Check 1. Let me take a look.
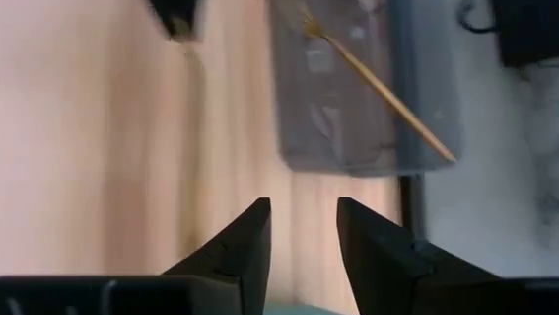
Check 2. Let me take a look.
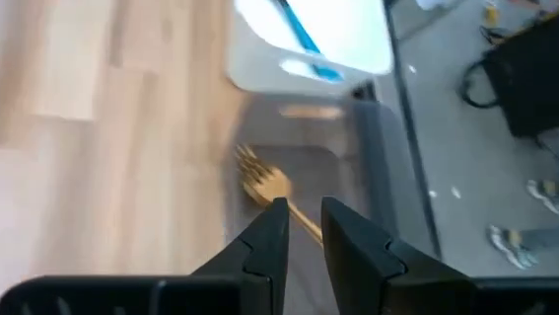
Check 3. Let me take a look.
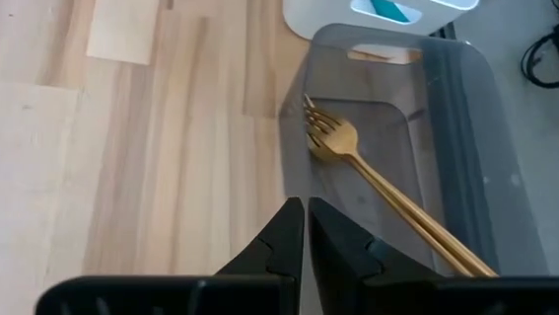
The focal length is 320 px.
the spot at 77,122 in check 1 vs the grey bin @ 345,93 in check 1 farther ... The grey bin @ 345,93 in check 1
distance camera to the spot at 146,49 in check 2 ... 27.6 centimetres
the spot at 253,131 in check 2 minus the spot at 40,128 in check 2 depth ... 7.0 centimetres
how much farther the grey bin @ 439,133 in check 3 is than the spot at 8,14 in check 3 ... 7.9 centimetres
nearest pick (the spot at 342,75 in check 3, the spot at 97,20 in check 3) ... The spot at 97,20 in check 3
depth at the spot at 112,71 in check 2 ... 25.9 centimetres
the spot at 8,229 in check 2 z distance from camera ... 20.2 centimetres
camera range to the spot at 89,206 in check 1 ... 20.6 centimetres
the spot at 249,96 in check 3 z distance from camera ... 24.9 centimetres
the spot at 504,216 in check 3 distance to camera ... 24.0 centimetres
